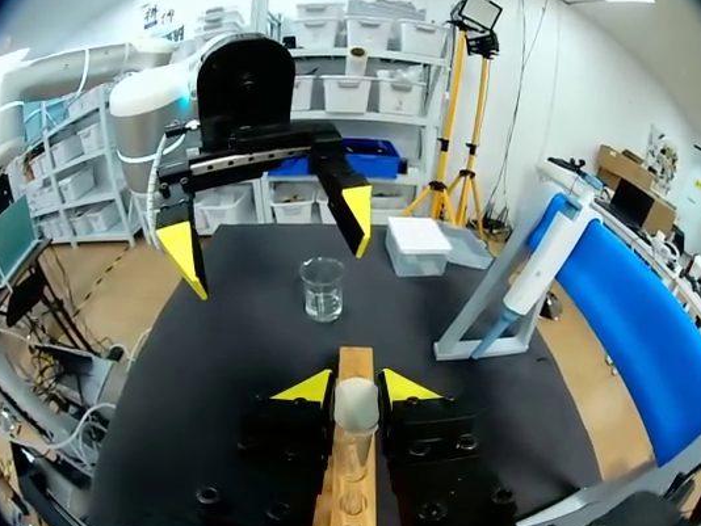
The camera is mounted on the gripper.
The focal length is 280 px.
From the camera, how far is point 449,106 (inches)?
54.3

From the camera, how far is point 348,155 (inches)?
62.9

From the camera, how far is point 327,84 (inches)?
53.0

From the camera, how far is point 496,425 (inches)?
10.9

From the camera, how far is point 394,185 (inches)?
86.6

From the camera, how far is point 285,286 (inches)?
19.7

